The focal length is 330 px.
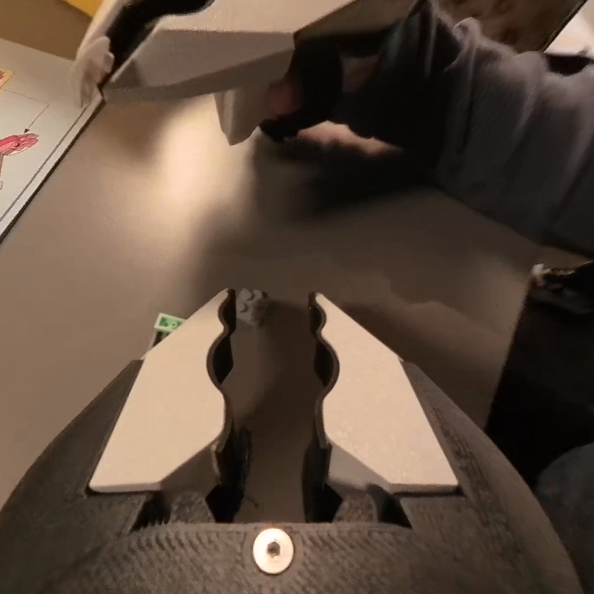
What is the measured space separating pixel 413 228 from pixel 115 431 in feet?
0.705

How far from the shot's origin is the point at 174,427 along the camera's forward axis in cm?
7.0

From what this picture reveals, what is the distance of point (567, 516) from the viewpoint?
0.705 ft

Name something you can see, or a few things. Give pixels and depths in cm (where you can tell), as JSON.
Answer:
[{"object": "green brick", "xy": [168, 322]}, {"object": "grey brick", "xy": [251, 307], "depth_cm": 17.0}, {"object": "table", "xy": [141, 213], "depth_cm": 18.4}]

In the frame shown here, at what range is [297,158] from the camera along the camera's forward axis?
237 millimetres

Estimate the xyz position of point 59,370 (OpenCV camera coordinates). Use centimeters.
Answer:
(-10.5, 3.3, 13.5)

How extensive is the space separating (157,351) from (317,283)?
112 millimetres

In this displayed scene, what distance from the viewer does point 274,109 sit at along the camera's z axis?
16.0 cm

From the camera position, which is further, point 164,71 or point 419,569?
point 164,71

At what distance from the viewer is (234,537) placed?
0.155 ft

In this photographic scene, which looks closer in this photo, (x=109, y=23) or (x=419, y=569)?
(x=419, y=569)

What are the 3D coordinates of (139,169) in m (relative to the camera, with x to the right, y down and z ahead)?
(-0.096, -0.075, 0.199)

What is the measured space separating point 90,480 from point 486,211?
27.9cm

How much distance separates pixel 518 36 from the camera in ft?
1.140

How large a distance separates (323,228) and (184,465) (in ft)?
0.566

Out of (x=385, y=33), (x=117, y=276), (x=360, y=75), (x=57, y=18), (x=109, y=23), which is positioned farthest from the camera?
(x=57, y=18)

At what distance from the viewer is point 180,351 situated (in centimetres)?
9.5

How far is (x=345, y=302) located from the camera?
0.189 meters
